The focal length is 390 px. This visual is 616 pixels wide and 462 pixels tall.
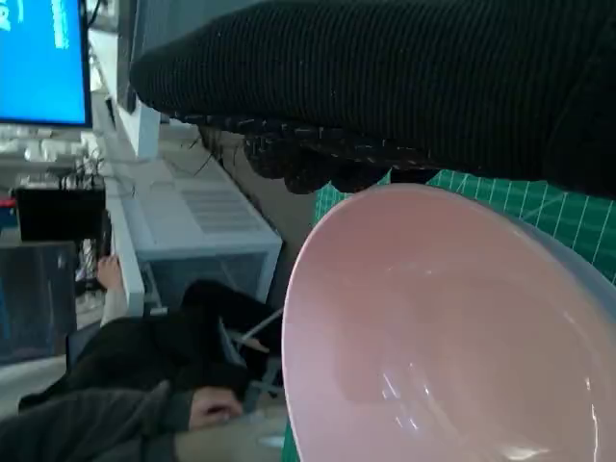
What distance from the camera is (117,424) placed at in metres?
0.574

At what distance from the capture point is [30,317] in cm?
177.3

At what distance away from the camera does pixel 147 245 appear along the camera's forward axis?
169.2cm

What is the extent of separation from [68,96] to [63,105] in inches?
1.12

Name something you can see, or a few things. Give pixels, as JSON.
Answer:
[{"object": "bowl", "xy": [451, 328]}, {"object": "glove", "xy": [385, 78]}]

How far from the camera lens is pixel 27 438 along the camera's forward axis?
1.743 ft

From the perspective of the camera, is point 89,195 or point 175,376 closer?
point 175,376

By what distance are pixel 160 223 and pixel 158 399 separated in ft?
4.657

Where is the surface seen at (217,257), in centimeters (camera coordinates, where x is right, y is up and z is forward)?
(-44.0, -13.5, 189.1)

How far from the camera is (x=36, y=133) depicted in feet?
10.598

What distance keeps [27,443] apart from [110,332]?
2.424 feet

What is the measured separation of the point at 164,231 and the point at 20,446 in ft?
4.523

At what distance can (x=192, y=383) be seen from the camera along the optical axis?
1.138 meters

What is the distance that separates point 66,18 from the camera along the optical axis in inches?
39.02

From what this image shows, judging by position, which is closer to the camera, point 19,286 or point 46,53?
point 46,53

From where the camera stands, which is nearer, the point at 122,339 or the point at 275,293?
the point at 122,339

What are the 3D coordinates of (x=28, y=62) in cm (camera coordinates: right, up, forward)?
(-71.4, 43.0, 98.9)

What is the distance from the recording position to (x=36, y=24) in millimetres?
972
